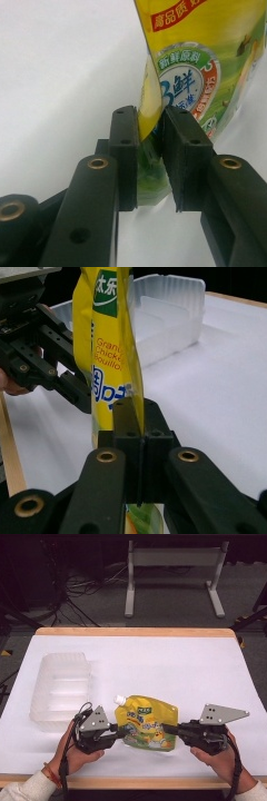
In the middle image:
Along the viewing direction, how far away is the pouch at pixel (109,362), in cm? About 12.0 cm
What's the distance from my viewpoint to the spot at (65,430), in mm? About 287 mm
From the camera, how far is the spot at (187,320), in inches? About 14.7 in
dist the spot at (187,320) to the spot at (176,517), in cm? About 34.6 cm
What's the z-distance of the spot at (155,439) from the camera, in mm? About 77 mm
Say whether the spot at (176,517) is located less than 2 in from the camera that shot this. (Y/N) N
